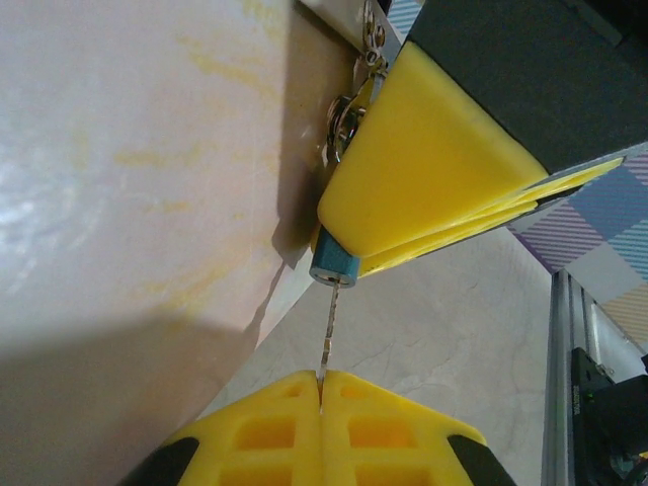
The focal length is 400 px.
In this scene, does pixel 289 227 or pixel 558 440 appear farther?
pixel 558 440

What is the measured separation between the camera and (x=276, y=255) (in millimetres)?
81

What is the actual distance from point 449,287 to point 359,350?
167 mm

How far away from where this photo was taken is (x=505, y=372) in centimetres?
37.3

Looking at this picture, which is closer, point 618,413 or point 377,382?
point 377,382

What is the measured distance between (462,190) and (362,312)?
9.67 inches

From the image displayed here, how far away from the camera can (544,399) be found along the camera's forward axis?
38.5 cm

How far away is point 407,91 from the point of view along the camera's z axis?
68 mm

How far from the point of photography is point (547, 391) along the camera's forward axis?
1.306 feet

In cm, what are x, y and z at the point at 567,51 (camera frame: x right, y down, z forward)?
(4.1, -3.2, 6.5)

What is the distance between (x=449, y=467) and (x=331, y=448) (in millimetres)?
17

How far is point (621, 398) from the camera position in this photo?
0.380 meters

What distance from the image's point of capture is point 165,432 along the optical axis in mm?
64

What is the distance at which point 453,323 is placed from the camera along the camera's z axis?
370mm

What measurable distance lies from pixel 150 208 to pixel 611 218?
0.738 metres

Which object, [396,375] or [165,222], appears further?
[396,375]

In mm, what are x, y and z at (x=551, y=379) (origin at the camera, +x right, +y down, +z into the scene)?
(247, 143, 417)

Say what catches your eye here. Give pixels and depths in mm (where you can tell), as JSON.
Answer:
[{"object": "table", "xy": [456, 324], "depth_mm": 372}, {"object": "padlock", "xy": [335, 266], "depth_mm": 80}, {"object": "key", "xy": [328, 334]}]
